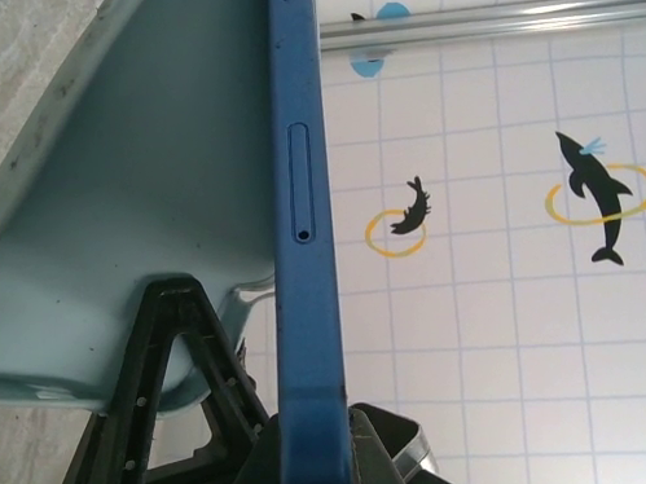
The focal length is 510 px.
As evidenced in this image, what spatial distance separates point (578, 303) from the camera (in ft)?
2.119

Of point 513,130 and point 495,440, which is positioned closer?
point 495,440

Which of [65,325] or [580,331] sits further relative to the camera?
[580,331]

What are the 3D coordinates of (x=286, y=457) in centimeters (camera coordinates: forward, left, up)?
(6.5, 0.5, -2.8)

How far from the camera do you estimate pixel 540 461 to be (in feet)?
2.008

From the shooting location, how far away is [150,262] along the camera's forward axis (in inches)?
5.05

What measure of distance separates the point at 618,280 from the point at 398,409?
1.063ft

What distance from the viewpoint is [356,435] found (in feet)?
0.258

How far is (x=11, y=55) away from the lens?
1.265ft

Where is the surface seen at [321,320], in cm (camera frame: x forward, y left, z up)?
(7.1, 0.0, -1.1)

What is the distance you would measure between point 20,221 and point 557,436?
0.667m

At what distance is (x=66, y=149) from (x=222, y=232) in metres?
0.041

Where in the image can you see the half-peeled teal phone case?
[144,210]

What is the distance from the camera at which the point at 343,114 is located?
0.739m

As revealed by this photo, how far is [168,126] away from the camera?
108 millimetres

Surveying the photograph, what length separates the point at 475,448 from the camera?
62.4 cm

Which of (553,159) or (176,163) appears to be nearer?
(176,163)

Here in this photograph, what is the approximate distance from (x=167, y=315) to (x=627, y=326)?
659mm

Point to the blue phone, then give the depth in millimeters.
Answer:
[299,145], 81 millimeters
